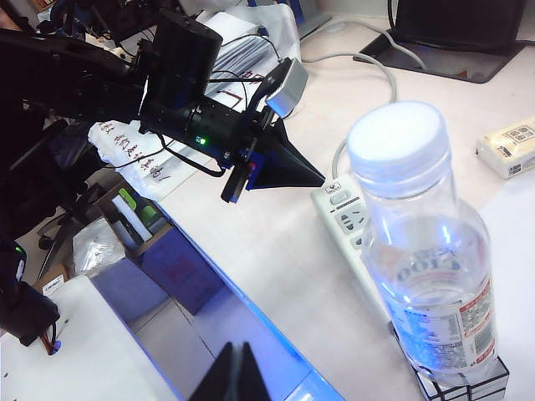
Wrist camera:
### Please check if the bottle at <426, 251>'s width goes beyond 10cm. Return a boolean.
false

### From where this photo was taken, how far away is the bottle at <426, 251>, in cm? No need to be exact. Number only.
18

